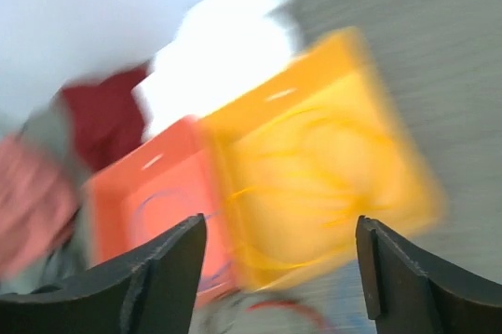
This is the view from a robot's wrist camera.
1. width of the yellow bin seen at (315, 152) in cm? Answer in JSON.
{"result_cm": 20}
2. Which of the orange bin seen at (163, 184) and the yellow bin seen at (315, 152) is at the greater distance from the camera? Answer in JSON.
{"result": "orange bin"}
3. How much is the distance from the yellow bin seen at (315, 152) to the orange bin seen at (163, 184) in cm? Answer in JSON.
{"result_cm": 22}
